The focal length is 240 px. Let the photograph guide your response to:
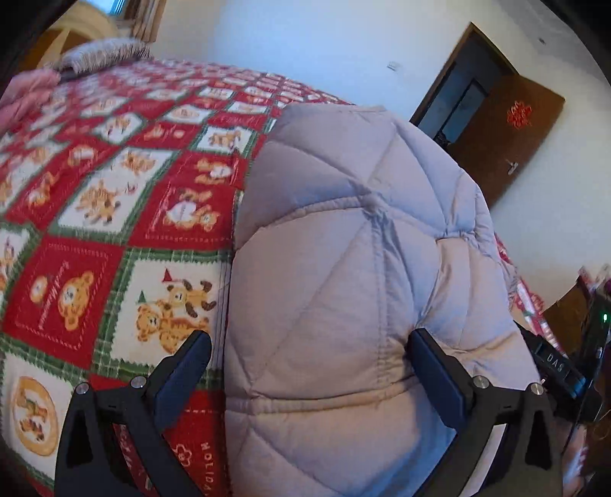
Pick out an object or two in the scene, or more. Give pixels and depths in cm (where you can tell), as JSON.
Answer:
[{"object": "striped pillow", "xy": [104, 51]}, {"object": "brown wooden door", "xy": [508, 144]}, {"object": "bedspread", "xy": [96, 213]}, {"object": "padded jacket", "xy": [344, 267], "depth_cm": 10.1}]

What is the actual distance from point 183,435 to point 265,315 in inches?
3.08

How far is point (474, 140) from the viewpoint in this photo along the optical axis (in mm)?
1854

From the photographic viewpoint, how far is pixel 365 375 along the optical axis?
84mm

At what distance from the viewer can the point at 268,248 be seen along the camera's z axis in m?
0.109

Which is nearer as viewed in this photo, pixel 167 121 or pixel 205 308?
pixel 205 308

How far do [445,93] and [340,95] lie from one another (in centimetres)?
265.2

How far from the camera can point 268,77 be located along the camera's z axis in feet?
2.619

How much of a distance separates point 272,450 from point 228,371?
0.040m

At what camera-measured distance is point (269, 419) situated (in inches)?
2.87

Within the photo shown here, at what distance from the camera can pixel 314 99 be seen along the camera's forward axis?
70.5 cm

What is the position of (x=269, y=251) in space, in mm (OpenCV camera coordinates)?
(-18, -5, 108)

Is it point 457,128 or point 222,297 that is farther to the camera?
point 457,128

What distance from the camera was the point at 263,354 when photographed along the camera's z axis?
0.088m

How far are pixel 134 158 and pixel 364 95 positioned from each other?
6.989 feet

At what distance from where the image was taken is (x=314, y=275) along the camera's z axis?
0.099m

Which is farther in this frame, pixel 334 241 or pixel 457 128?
pixel 457 128

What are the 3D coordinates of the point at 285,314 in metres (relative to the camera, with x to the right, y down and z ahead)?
(-0.009, 0.021, 0.094)
